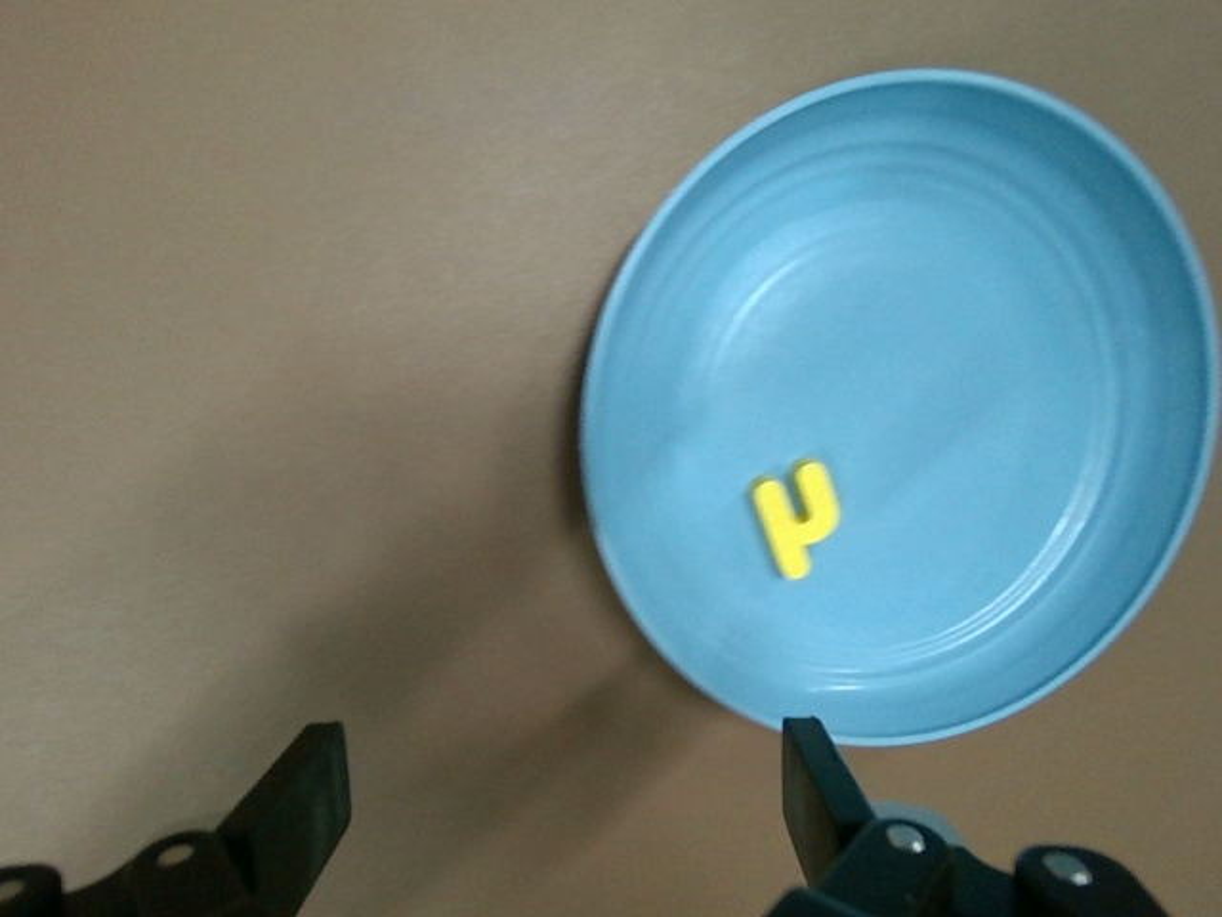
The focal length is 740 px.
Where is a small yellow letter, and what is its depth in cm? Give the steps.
Position in the image: (793, 516)
Edges: (765, 533), (840, 504)
Size in the image = sqrt((840 - 765)**2 + (533 - 504)**2) = 80 px
Real size ~ 2.5 cm
Distance from the camera = focal length * real size / size in the image = 740 * 2.5 / 80 = 23.1 cm
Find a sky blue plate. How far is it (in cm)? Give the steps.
Position in the image: (955, 285)
Edges: (899, 73), (899, 744)
Size in the image = 744 - 73 = 671 px
Real size ~ 19.5 cm
Distance from the camera = focal length * real size / size in the image = 740 * 19.5 / 671 = 21.5 cm
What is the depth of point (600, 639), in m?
0.236
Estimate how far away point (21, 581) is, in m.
0.208
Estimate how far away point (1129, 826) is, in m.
0.277
